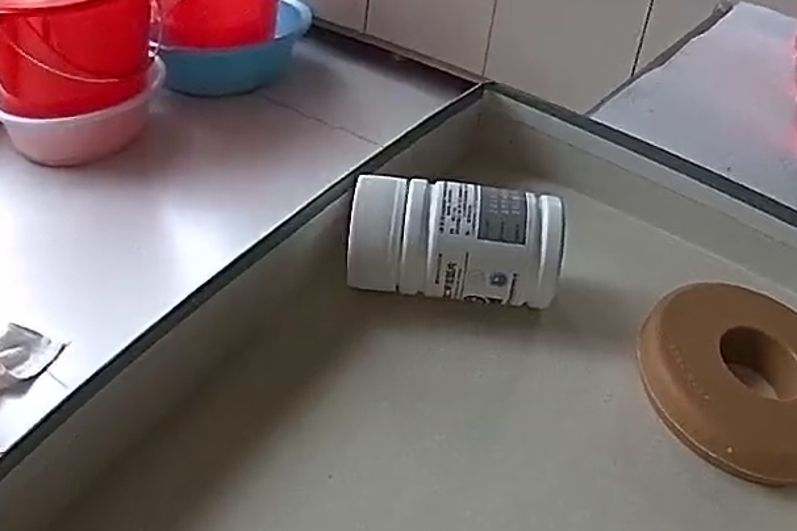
How about the white bottle seen at (x=425, y=241), does it exceed 5cm across?
No.
how long the white bottle seen at (x=425, y=241) in real life
(Unit: cm) Round it.
Maybe 7cm.
